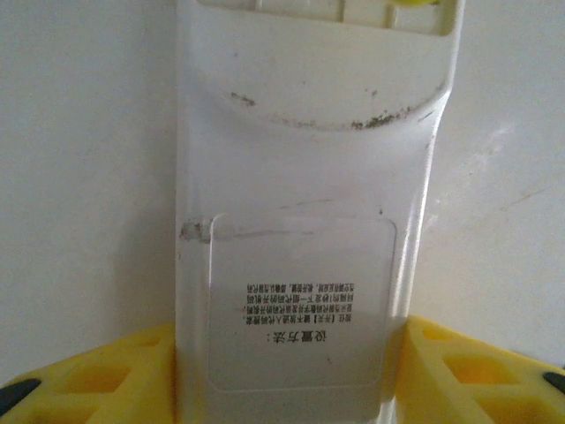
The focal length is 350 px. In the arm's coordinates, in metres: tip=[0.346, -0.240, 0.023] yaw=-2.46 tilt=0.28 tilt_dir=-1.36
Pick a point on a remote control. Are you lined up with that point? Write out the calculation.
Remote control: at (309, 132)
Spot straight below the gripper: (288, 340)
Error right in the picture: about 0.002 m
Error up in the picture: about 0.054 m
Picture right, in the arm's axes = (cos(yaw), sin(yaw)) = (cos(-2.46), sin(-2.46)) = (-0.777, -0.630)
Picture up, in the arm's axes = (-sin(yaw), cos(yaw)) = (0.630, -0.777)
Move = error right * picture right + error up * picture up = 0.002 * (-0.777, -0.630) + 0.054 * (0.630, -0.777) = (0.032, -0.043) m
Target = tip + move = (0.346, -0.240) + (0.032, -0.043) = (0.378, -0.283) m
Distance to move = sqrt(0.032^2 + (-0.043)^2) = 0.054 m
Lined up (within 0.02 m)? 0.054 >= 0.02, so no
